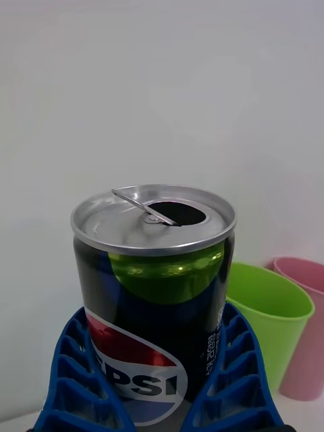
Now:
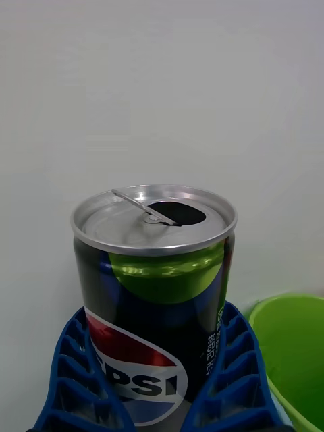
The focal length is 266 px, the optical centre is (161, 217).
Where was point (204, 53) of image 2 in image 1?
[193, 119]
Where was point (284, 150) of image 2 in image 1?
[229, 170]
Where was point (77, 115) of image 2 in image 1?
[135, 138]
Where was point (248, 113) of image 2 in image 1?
[211, 148]
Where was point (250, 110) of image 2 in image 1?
[212, 147]
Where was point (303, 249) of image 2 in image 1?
[242, 234]
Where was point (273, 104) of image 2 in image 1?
[224, 146]
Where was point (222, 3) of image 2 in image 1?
[202, 99]
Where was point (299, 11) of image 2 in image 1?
[235, 106]
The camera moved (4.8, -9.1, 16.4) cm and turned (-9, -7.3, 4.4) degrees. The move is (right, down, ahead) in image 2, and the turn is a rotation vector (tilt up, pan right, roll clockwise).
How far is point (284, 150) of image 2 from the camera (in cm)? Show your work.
In image 1: (229, 170)
Lens distortion: small
Without the rotation = (229, 170) rotated by (9, 7.3, -4.4) degrees = (265, 115)
Disparity in y = 115 - 150 = -35 px
Pixels from centre = 115 - 217 = -102 px
Depth = (focal length * move down - pixels from centre * move ahead) / disparity = (266 * (-9.1) - (-102) * 16.4) / (-35) = (-2420.6 - (-1672.8)) / (-35) = -747.8 / (-35) = 21.4 cm
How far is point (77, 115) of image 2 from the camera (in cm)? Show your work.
In image 1: (135, 138)
Lens distortion: small
Without the rotation = (135, 138) rotated by (9, 7.3, -4.4) degrees = (160, 92)
Disparity in x = 160 - 77 = 83 px
Pixels from centre = 160 - 161 = -1 px
Depth = (focal length * move right - pixels from centre * move ahead) / disparity = (266 * 4.8 - (-1) * 16.4) / 83 = (1276.8 - (-16.4)) / 83 = 1293.2 / 83 = 15.6 cm
